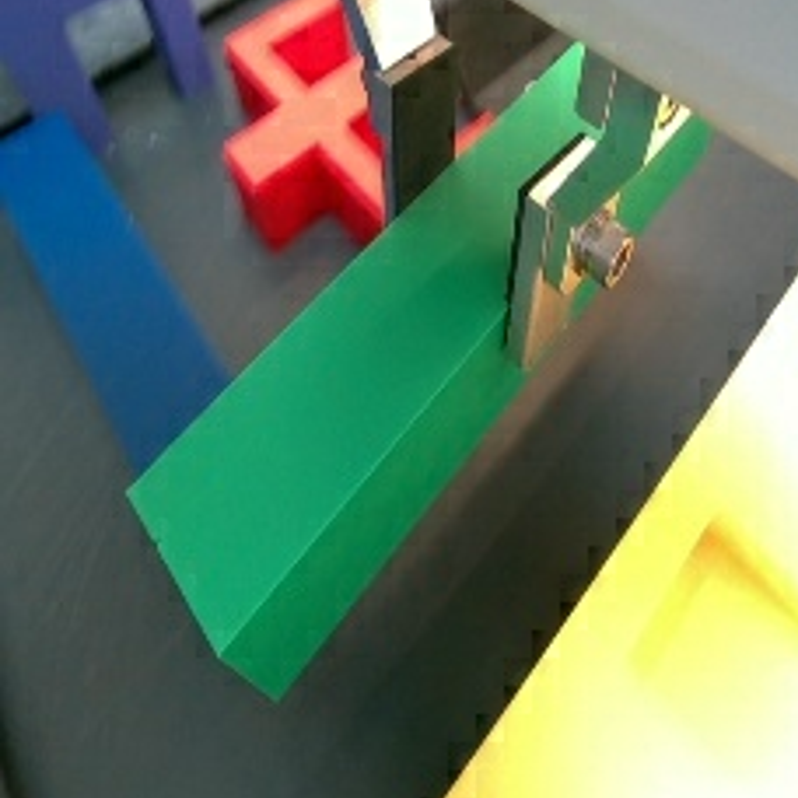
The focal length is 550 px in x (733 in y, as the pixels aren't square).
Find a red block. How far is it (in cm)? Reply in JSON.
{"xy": [313, 148], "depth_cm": 25.0}
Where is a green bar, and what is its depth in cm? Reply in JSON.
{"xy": [302, 477], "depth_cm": 11.1}
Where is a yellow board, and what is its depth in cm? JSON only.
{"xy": [733, 663], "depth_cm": 13.1}
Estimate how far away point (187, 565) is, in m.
0.10
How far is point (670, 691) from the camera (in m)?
0.13
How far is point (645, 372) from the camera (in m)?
0.23
